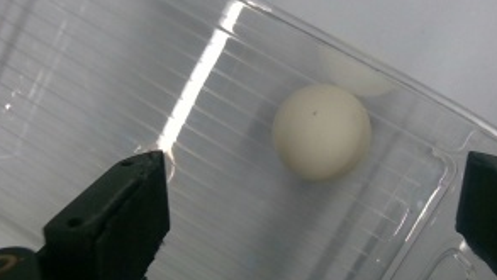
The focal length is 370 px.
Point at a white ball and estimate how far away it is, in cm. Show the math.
Location: (321, 131)
Edge pixels: (288, 98), (354, 164)
Apparent size = sqrt((354 - 288)^2 + (164 - 98)^2) = 93 px
Physical size: about 3.6 cm
Depth = focal length * physical size / apparent size = 370 * 3.6 / 93 = 14.3 cm
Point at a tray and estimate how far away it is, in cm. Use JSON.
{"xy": [75, 72], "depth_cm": 18.9}
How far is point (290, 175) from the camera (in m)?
0.179
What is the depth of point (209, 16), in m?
0.178
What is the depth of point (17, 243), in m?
0.202
